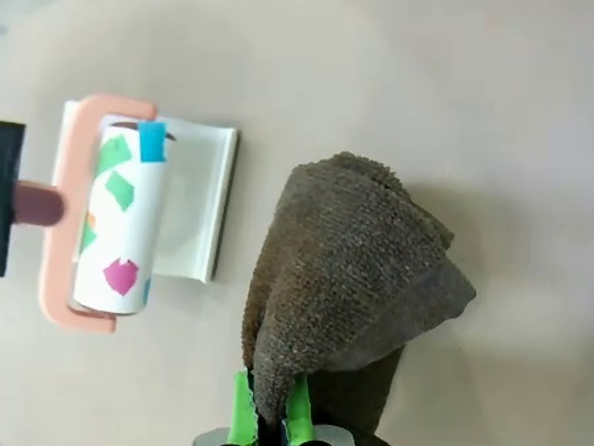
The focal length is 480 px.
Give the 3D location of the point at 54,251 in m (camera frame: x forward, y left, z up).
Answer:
(0.243, 0.133, -0.015)

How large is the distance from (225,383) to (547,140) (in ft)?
0.841

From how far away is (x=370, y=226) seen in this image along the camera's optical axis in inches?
4.76

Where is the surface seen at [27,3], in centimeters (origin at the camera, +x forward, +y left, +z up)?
(229.3, 152.8, 131.9)

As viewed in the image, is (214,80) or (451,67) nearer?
(451,67)

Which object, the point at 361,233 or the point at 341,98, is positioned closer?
the point at 361,233

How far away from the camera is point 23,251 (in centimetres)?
48.8

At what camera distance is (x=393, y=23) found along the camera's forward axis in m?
0.276

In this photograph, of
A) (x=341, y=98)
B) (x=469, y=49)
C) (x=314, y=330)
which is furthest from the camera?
(x=341, y=98)

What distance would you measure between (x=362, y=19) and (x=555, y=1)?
121 mm

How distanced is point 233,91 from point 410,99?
132 mm

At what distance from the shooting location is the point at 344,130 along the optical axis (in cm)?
28.9

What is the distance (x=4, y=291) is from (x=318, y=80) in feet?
1.518

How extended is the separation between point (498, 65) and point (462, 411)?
189 millimetres

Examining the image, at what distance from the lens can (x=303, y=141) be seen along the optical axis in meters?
0.304

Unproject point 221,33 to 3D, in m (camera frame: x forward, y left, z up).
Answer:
(0.348, 0.055, 0.146)

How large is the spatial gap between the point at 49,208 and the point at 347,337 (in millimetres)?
189

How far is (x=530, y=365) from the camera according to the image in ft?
0.726

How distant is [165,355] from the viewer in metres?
0.355

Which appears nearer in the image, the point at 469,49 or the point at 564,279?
the point at 564,279

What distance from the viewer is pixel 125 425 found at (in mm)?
377

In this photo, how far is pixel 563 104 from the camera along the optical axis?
0.222 m

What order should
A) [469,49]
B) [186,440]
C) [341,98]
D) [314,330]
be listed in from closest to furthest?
1. [314,330]
2. [469,49]
3. [341,98]
4. [186,440]
